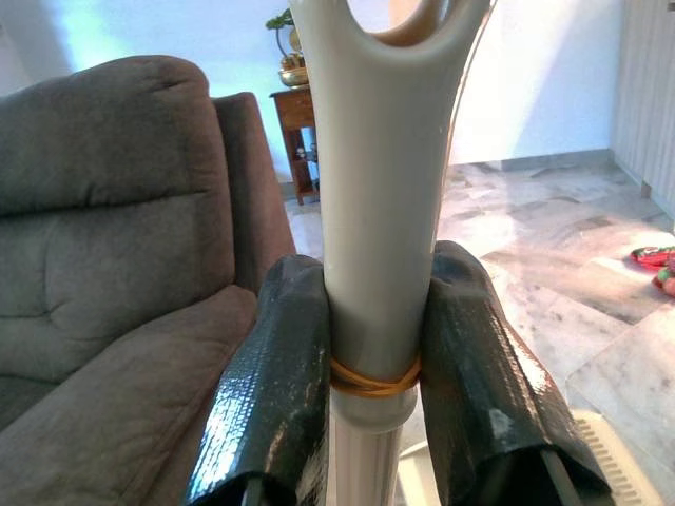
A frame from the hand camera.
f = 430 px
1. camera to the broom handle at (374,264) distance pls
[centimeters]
Looks like 7.3 centimeters.
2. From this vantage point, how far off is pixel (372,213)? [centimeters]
Estimated at 6.8 centimeters.
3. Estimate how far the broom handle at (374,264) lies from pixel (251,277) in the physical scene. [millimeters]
Best guess: 795 millimeters.
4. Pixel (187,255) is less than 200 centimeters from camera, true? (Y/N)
Y
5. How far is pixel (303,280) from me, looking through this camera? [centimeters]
8.6 centimeters, roughly.
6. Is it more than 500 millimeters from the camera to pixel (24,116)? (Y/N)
Y
